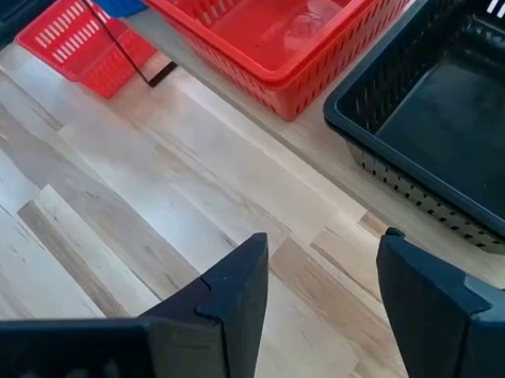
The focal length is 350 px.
- Should you shift left or right to be lined up with the black basket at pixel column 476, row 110?
- Right
- If I want the jaws centered on the black basket vertically in the wrist view, how far up or down do I go?
- Up by 1.1 in
- Determine the axial distance between the fingertips and the black basket.
- 4.1 in
